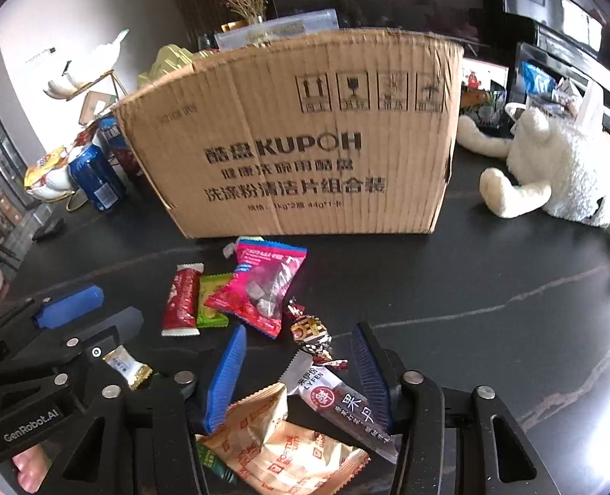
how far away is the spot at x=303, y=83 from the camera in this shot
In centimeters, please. ~12.0 centimeters
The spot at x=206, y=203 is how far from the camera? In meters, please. ~0.201 meters
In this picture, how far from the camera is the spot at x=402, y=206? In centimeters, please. ~18.1 centimeters
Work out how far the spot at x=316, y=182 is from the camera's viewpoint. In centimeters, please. ~17.4 centimeters
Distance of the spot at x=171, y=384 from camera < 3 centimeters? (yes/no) No
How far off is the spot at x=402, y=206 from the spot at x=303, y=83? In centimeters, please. ~11.0 centimeters
